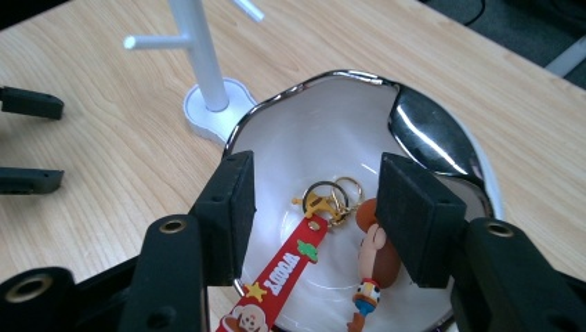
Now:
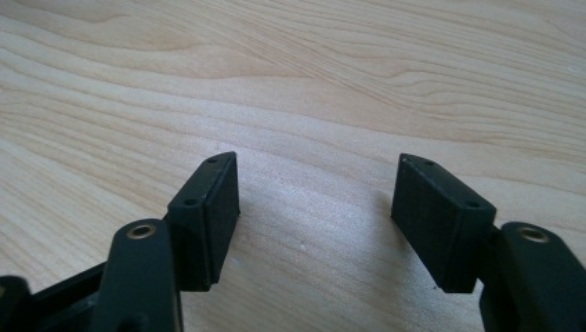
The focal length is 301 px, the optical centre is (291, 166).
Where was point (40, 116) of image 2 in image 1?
out of view
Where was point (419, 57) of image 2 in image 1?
out of view
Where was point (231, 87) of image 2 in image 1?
out of view
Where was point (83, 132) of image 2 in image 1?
out of view
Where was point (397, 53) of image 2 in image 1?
out of view
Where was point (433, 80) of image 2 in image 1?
out of view
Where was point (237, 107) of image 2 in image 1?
out of view
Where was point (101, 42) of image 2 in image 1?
out of view
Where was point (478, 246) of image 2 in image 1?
on the gripper
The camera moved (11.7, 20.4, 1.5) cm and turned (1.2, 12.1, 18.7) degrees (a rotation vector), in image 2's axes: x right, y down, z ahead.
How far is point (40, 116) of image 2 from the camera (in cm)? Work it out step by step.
In image 1: out of view, so can't triangulate
Depth by eye ≈ 12.7 cm
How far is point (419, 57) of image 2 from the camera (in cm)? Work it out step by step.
In image 1: out of view, so can't triangulate
Depth by eye ≈ 14.7 cm
